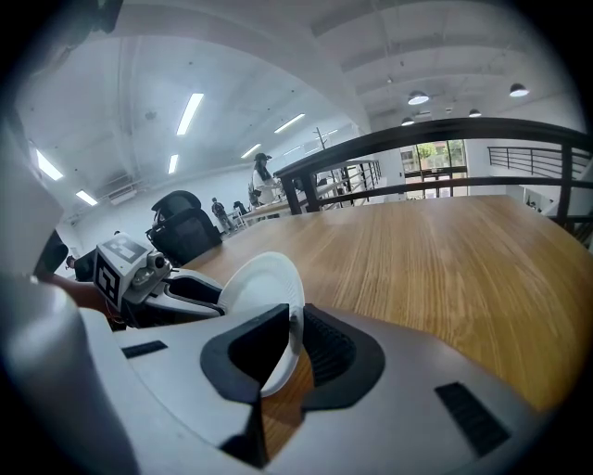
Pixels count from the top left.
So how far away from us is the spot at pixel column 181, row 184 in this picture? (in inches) 170.9 inches
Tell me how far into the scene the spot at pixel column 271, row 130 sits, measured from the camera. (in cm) 506.4 centimeters
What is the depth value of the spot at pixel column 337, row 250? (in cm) 28.9 centimeters
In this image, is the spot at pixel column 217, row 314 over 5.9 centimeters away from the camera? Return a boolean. True
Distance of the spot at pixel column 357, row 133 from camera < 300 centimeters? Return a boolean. False
